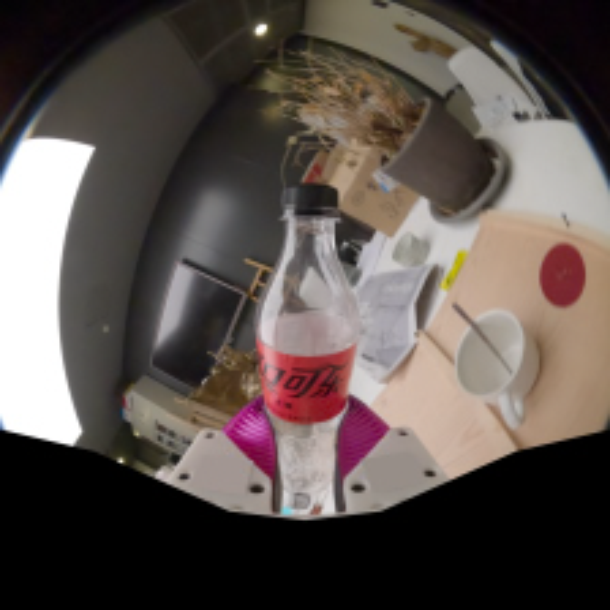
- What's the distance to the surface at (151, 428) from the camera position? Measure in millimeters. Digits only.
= 2579
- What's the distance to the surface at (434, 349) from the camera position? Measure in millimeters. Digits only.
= 345
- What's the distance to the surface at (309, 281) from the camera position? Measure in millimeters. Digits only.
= 93
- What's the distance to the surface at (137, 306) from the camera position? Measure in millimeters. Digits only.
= 2525
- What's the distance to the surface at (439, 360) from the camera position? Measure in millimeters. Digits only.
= 322
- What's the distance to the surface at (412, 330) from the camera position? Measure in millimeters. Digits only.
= 421
